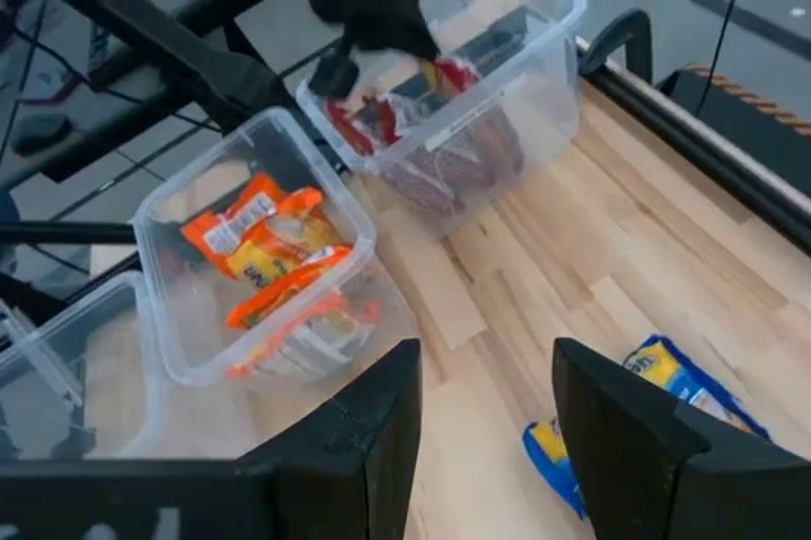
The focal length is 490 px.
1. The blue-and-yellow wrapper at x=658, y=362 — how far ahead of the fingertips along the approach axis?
22.0 cm
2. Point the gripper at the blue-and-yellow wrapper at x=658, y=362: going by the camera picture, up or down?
Down
